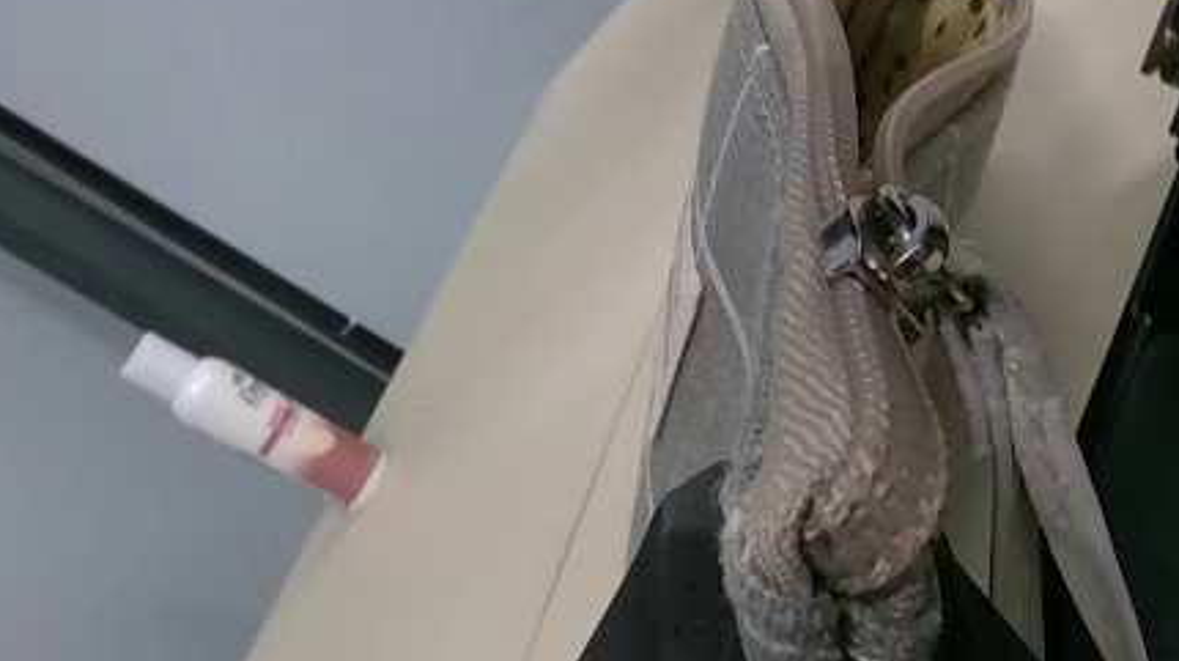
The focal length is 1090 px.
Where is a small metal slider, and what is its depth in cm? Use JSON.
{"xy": [884, 242], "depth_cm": 8.3}
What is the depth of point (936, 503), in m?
0.066
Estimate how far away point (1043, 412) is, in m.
0.102
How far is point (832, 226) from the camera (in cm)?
8.6
